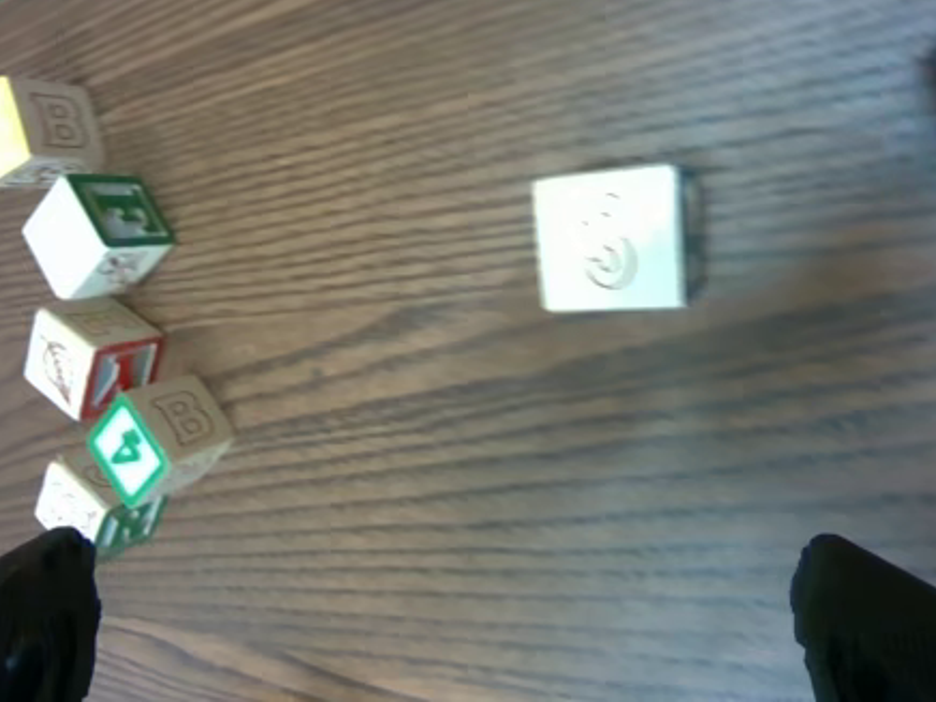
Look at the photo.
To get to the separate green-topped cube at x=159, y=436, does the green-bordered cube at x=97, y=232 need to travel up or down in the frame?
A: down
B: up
A: down

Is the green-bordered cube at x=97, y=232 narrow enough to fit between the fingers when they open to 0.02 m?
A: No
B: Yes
A: No

